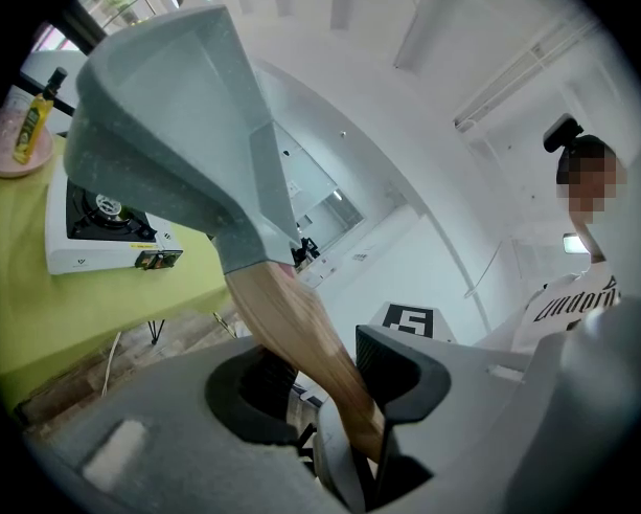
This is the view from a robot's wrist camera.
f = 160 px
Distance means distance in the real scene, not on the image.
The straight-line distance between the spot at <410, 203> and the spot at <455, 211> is 0.51 metres.
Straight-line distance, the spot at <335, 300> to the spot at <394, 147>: 1.61 metres.
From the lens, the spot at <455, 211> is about 1.33 metres away.
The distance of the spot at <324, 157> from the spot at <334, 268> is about 2.58 metres.
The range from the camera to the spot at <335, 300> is 1.36 metres.
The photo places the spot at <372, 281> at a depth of 1.37 metres.
